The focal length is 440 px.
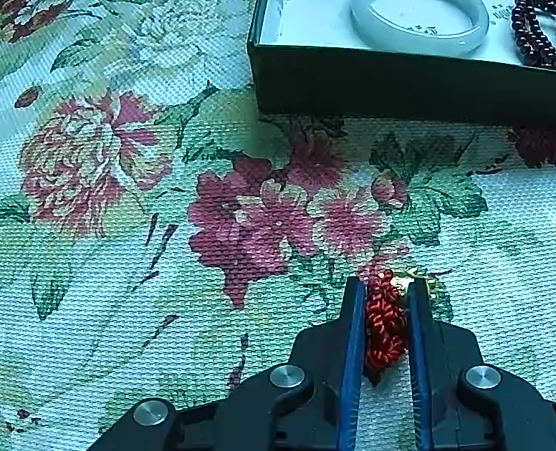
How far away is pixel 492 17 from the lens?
0.635 feet

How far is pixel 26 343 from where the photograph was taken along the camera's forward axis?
13.5 cm

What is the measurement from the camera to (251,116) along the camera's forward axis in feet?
0.559

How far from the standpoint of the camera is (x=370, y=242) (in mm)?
144

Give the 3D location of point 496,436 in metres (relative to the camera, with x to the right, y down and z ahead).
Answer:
(0.033, 0.036, 0.060)

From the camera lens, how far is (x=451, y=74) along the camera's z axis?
138 mm

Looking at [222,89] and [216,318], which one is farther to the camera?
[222,89]

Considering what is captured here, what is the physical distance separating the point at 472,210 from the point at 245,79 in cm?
10.7

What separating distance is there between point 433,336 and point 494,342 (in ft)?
0.174

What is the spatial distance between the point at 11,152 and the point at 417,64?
17.4cm

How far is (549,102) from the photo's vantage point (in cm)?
14.3

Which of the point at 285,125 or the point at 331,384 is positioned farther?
the point at 285,125

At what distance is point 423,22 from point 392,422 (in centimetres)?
17.9

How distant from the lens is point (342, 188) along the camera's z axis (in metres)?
0.154

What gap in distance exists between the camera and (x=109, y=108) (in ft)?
0.580

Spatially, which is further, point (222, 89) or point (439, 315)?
point (222, 89)

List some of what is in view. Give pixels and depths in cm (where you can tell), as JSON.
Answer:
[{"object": "pale jade bangle", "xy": [420, 10]}, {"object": "dark green box", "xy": [459, 94], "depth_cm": 14.7}, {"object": "red knotted cord", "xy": [385, 331]}]

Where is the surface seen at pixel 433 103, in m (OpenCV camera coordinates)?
(0.058, -0.046, 0.154)
